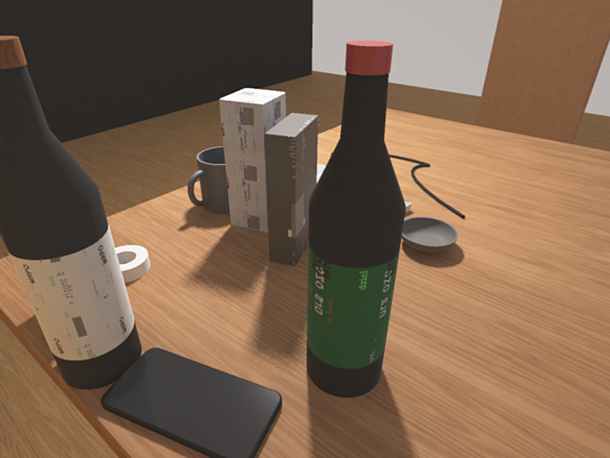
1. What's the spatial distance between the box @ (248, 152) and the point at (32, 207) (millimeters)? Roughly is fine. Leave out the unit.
322
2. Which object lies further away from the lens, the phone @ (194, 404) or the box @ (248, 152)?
box
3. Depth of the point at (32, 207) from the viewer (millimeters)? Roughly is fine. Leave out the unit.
298
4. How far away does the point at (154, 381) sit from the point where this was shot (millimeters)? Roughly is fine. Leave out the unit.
392
